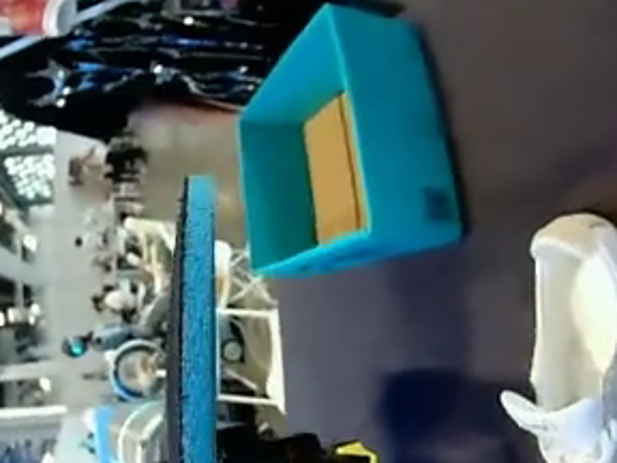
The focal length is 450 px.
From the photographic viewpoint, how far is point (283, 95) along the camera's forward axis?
0.742 meters

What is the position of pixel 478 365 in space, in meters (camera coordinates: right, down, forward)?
(0.208, 0.146, 0.494)

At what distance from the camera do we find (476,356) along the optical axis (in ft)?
1.636

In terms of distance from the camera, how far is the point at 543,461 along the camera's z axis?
1.267 feet

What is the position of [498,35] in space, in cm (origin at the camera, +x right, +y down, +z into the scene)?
(22.7, -23.2, 45.7)

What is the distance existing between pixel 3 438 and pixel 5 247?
3374 millimetres

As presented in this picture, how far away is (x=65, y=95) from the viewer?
740 mm

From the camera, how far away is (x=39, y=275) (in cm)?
678.3

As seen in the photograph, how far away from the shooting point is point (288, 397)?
3.196 ft

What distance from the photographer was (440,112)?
556 millimetres

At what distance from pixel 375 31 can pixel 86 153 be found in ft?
25.444

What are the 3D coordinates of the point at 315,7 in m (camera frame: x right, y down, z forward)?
(0.033, -0.400, 0.738)

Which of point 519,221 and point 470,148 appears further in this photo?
point 470,148

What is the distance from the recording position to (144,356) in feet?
10.400

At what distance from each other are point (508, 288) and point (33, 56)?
811 mm

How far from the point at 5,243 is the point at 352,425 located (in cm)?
797.7

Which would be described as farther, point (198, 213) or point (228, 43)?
point (228, 43)

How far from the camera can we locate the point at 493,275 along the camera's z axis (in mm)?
484

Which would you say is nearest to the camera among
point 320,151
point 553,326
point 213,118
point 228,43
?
point 553,326

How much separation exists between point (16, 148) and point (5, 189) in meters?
0.775

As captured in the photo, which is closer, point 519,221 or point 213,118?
point 519,221

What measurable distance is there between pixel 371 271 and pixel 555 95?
400 mm

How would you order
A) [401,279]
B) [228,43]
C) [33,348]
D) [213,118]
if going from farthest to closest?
1. [33,348]
2. [213,118]
3. [228,43]
4. [401,279]
